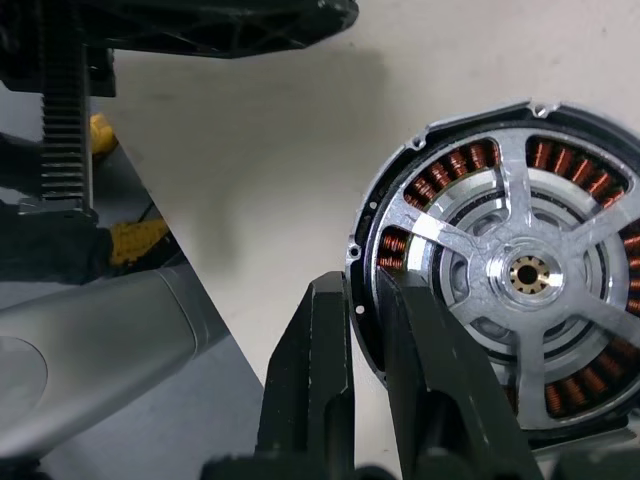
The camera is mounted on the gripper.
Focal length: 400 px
For this image, determine the depth of pixel (610, 78). Give it in centimeters. Return JSON.

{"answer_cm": 14.2}

I need to know which of pixel (198, 221) and pixel (106, 78) is farther from the camera. Return JSON.

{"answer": "pixel (198, 221)"}

Please identify which of pixel (348, 63) and pixel (334, 22) is nearest the camera. Return JSON.

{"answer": "pixel (334, 22)"}

Say how far pixel (106, 78) is from pixel (610, 78). Give it in centimeters. Return JSON.

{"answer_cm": 17.3}

If I'm looking through this camera, how far away is pixel (376, 141) in centimeters? Return JSON.

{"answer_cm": 15.4}

Depth estimate for pixel (372, 254), please. Give it in centimeters. Return JSON.

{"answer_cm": 9.7}

From pixel (348, 63), how far is pixel (198, 221) in centimeters? Return JSON.

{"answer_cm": 8.7}

